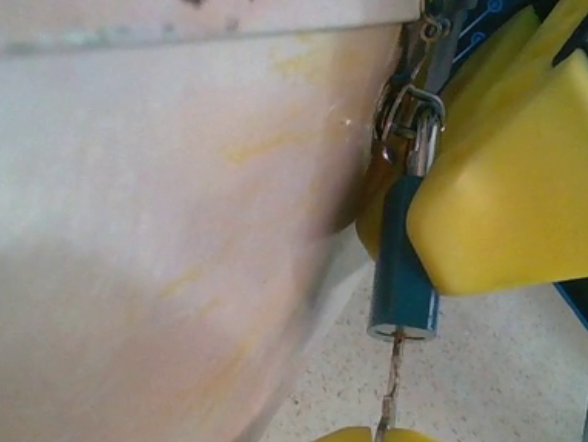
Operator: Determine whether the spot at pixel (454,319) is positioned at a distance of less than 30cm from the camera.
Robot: No
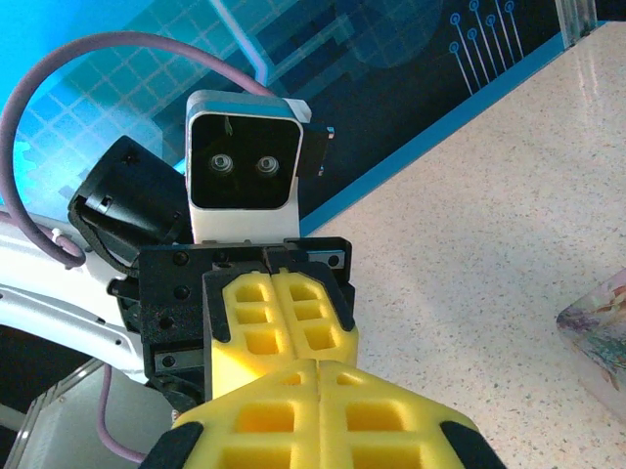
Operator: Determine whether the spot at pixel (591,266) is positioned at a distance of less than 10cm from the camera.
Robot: No
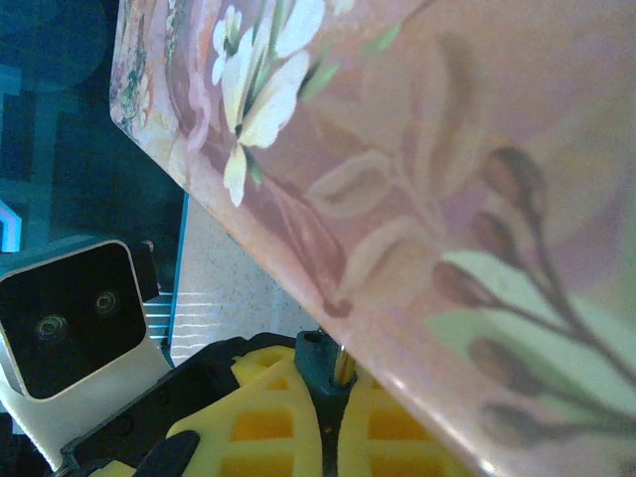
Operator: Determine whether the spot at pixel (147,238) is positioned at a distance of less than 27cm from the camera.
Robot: No
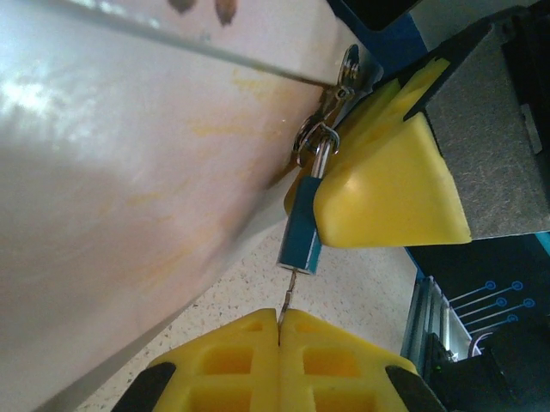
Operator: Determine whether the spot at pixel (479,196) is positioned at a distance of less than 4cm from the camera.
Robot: No
